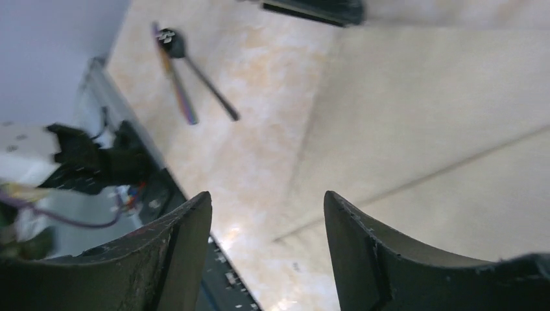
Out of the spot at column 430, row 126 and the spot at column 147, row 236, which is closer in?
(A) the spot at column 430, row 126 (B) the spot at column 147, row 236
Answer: (B)
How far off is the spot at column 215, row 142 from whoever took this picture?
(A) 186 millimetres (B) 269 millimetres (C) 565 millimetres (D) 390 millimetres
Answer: (D)
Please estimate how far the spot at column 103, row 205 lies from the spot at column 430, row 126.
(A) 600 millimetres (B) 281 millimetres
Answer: (A)
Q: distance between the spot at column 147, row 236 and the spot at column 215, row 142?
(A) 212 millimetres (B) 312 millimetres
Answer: (B)
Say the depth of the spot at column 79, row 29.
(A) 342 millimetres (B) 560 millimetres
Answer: (B)
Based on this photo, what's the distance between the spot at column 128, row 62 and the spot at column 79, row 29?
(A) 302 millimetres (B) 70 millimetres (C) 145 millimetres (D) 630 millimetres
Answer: (C)
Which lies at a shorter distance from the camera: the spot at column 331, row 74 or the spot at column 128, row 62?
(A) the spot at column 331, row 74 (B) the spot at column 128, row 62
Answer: (A)
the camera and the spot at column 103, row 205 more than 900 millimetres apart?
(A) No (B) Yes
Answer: (A)
